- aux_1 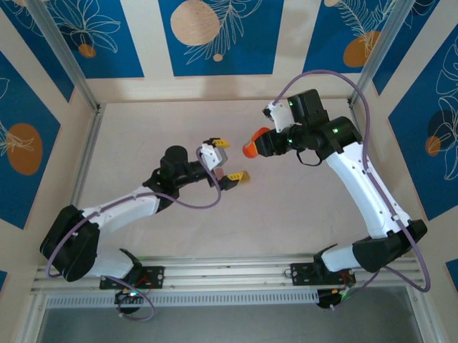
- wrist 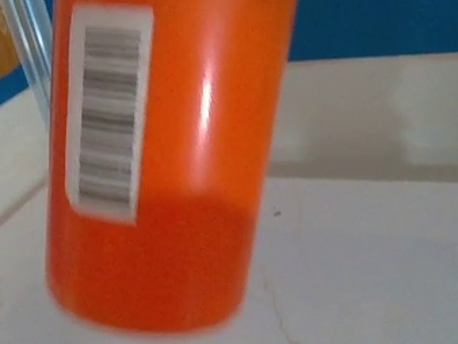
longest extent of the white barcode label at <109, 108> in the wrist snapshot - 4 centimetres
